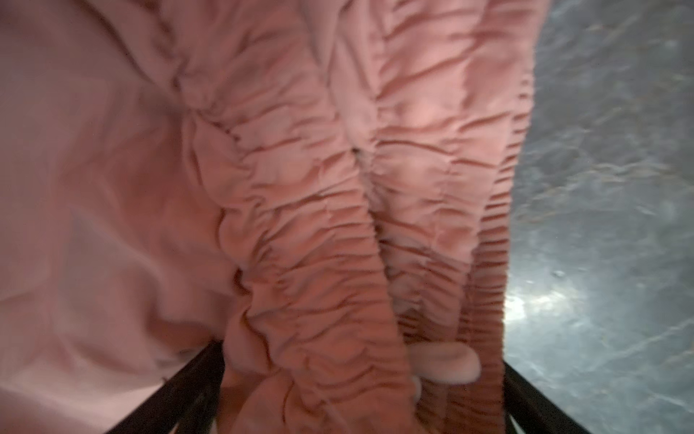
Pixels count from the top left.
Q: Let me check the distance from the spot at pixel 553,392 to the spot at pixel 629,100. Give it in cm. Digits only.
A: 10.0
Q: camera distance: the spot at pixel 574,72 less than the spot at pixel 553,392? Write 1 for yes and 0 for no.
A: 1
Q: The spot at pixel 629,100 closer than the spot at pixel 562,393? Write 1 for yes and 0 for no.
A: 1
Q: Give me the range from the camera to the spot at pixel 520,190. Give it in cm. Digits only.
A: 8.3
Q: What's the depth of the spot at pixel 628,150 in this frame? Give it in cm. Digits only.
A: 7.6
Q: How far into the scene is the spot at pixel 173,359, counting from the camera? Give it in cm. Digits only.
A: 8.4
